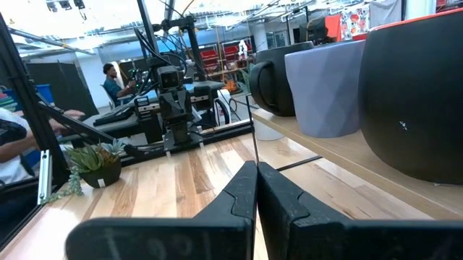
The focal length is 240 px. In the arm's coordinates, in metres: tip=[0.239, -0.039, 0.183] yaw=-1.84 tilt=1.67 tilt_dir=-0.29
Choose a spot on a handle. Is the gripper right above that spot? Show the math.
Handle: pixel (262, 65)
Spot straight below the gripper: below the image
Gap right in the image ≈ 0.041 m
Gap up in the image ≈ 0.253 m
Image right, in the arm's axes = (cos(yaw), sin(yaw)) = (cos(-1.84), sin(-1.84)) = (-0.266, -0.964)
Image up, in the arm's axes = (-sin(yaw), cos(yaw)) = (0.964, -0.266)
Move = gap right * image right + gap up * image up = 0.041 * (-0.266, -0.964) + 0.253 * (0.964, -0.266) = (0.233, -0.107) m
New position = tip + move = (0.239, -0.039) + (0.233, -0.107) = (0.472, -0.146) m
Length of the move = sqrt(0.233^2 + (-0.107)^2) = 0.256 m
Lined up (within 0.02 m)? 0.256 >= 0.02, so no
